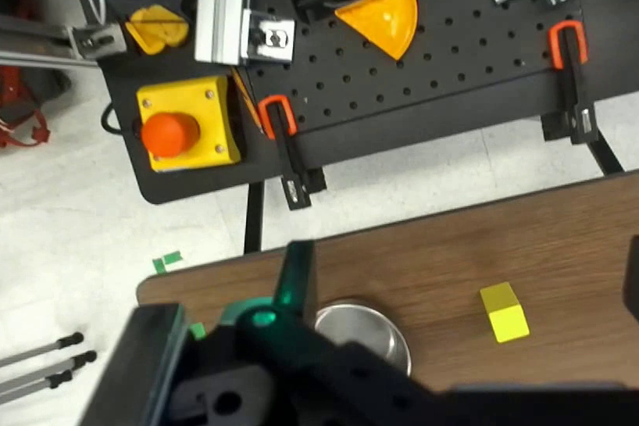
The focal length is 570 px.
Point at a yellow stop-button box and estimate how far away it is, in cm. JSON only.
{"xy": [198, 141], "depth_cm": 50.2}
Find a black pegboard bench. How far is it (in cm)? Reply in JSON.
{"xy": [417, 83], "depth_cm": 51.9}
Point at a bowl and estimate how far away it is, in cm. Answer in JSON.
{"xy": [359, 323], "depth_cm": 58.8}
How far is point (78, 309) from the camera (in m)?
1.413
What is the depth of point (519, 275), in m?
0.570
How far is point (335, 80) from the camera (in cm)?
52.7
